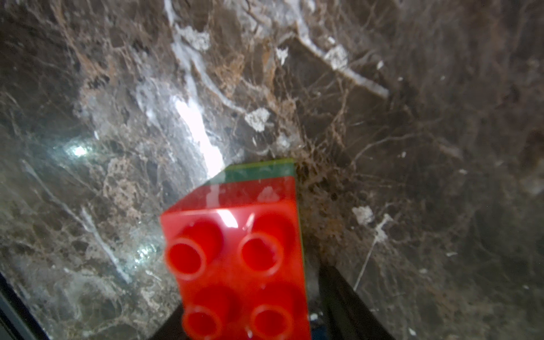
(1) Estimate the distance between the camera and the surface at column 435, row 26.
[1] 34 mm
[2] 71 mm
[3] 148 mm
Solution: 2
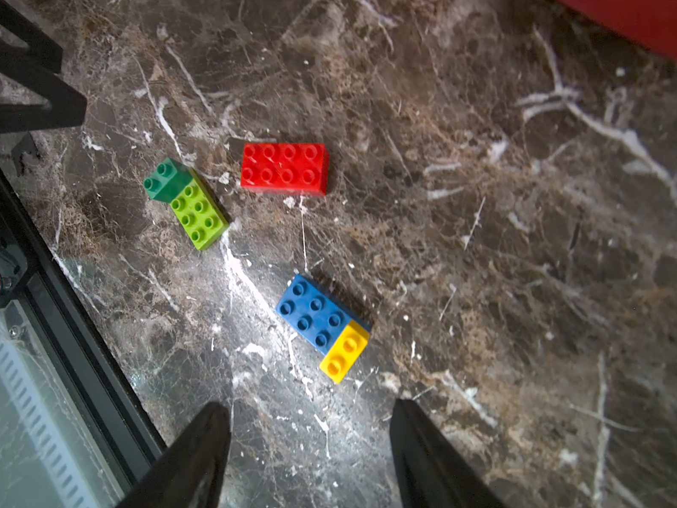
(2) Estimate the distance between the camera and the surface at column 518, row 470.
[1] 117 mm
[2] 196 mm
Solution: 2
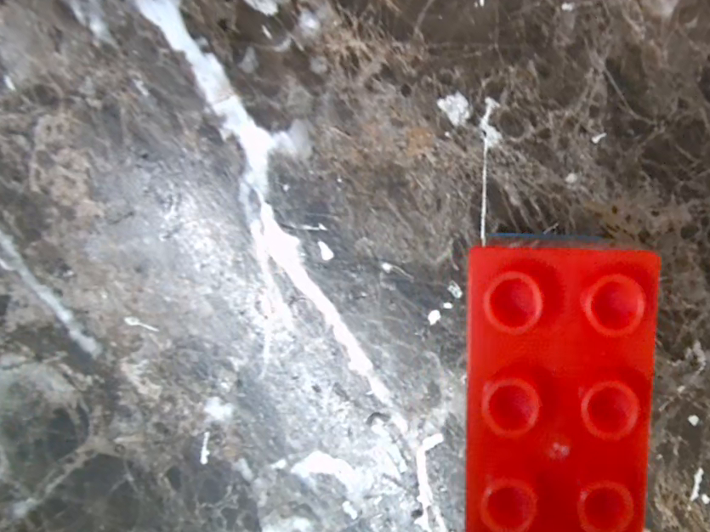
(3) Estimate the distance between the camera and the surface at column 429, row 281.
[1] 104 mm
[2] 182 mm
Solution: 2
